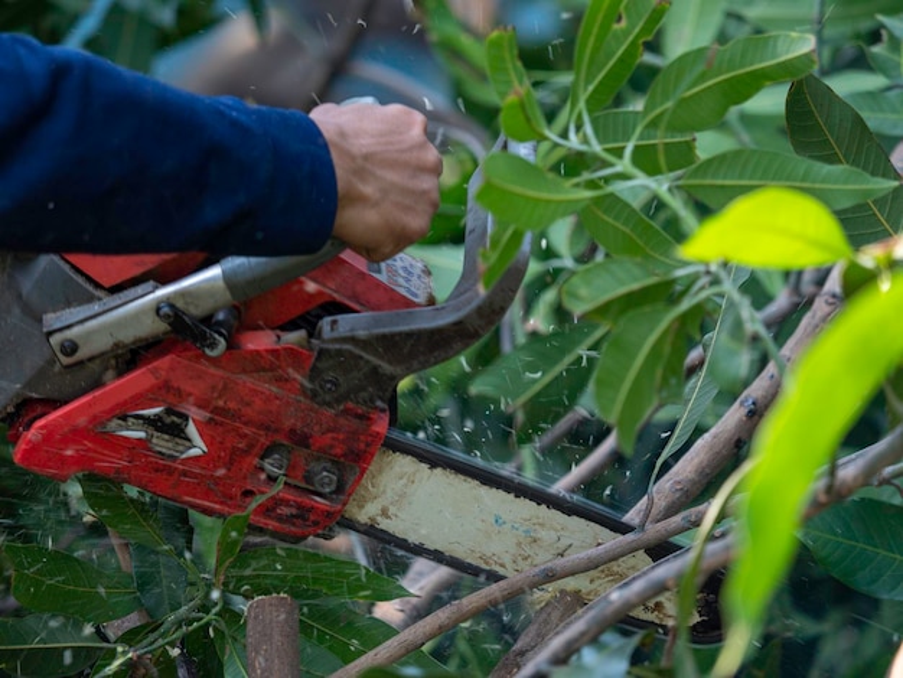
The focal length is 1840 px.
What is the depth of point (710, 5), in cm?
206.2
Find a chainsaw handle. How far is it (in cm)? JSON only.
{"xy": [182, 293], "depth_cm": 136.5}
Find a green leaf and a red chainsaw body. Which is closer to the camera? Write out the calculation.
Green leaf: at (779, 172), depth: about 113.1 cm
Red chainsaw body: at (221, 411), depth: about 141.4 cm
Depths: 113.1 < 141.4
Closer: green leaf
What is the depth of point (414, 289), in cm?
147.8
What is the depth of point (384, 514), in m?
1.507
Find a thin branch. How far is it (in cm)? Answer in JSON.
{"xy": [734, 421], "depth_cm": 154.3}
